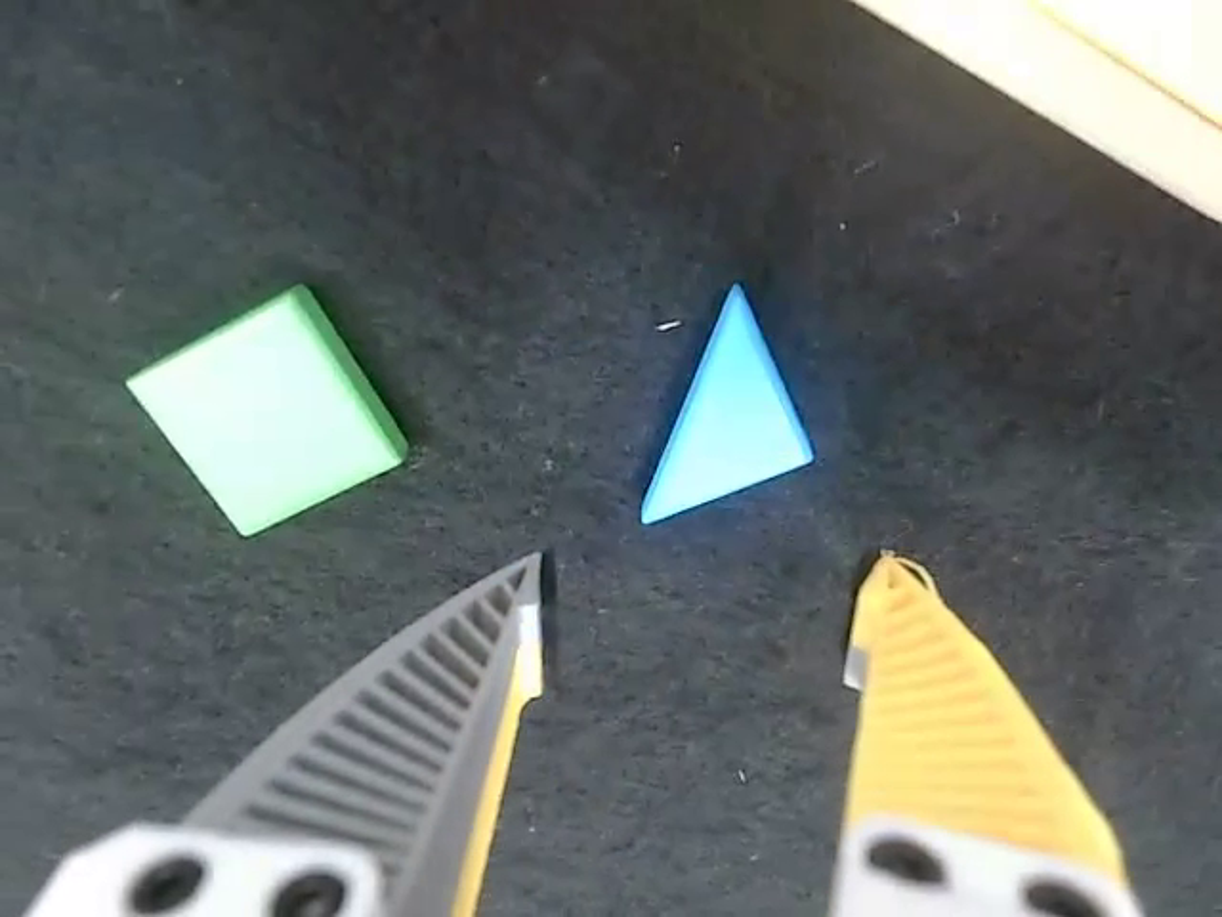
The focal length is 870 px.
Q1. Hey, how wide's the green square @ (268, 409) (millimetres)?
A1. 37 mm

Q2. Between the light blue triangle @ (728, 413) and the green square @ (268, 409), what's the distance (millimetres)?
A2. 83 mm

